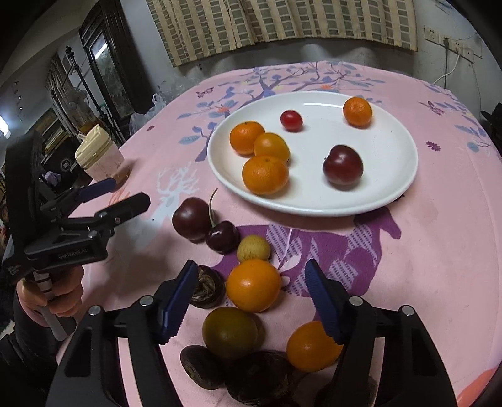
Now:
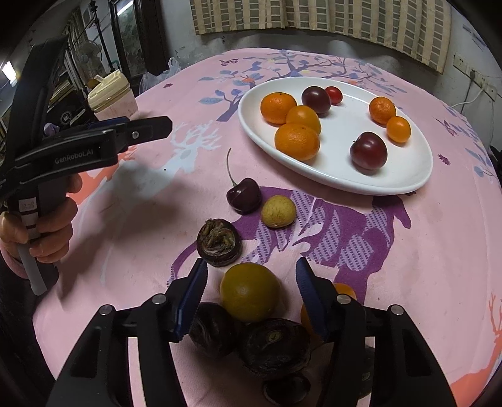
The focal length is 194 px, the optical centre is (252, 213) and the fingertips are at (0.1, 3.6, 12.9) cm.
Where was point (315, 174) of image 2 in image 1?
[284, 208]
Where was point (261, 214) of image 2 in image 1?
[236, 256]
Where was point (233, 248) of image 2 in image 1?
[214, 292]
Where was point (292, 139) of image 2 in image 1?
[256, 176]
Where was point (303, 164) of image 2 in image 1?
[269, 201]
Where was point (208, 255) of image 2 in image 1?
[193, 301]
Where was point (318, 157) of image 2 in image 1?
[291, 183]
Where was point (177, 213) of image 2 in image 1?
[166, 262]
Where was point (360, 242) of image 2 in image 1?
[342, 266]
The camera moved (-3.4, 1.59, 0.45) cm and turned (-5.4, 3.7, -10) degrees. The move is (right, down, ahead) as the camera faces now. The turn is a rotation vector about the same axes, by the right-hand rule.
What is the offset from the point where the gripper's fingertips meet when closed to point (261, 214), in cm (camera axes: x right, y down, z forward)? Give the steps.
In image 1: (236, 256)
Lens distortion: small
Without the rotation = (236, 256) rotated by (5.4, -3.7, 10) degrees = (218, 233)
Parallax in x = 218 − 261 = -43 px
Pixels from centre = 218 − 252 = -34 px
Depth = (focal length × move right − pixels from centre × move ahead) / parallax = (194 × (-3.4) − (-34) × 0.45) / (-43) = (-659.6 − (-15.3)) / (-43) = -644.3 / (-43) = 15.0 cm
Right of the camera = (x − centre x) × depth / focal length = (261 − 252) × 15.0 / 194 = 0.7 cm
Down from the camera = (y − centre y) × depth / focal length = (214 − 213) × 15.0 / 194 = 0.1 cm
From the fingertips = (right, down, depth) − fingertips = (0.7, 0.1, 15.0) − (0.1, 3.6, 12.9) = (0.6, -3.5, 2.1) cm
Between the fingers? no
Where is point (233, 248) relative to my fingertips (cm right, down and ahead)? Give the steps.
In image 1: (214, 292)
Lens distortion: too large to triangulate
Depth by eye ≈ 13.5 cm
Right of the camera = (x − centre x) × depth / focal length = (233 − 252) × 13.5 / 194 = -1.3 cm
Down from the camera = (y − centre y) × depth / focal length = (248 − 213) × 13.5 / 194 = 2.4 cm
From the fingertips = (right, down, depth) − fingertips = (-1.3, 2.4, 13.5) − (0.1, 3.6, 12.9) = (-1.4, -1.2, 0.6) cm
Between the fingers? maybe
